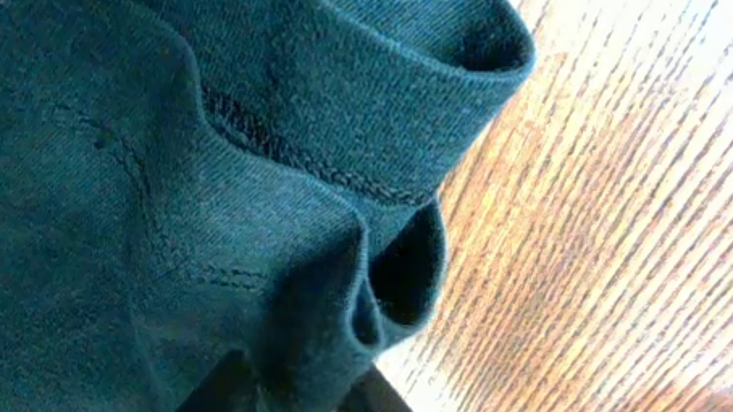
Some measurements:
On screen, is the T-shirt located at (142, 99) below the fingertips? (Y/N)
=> N
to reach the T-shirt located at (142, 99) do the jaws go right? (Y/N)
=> N
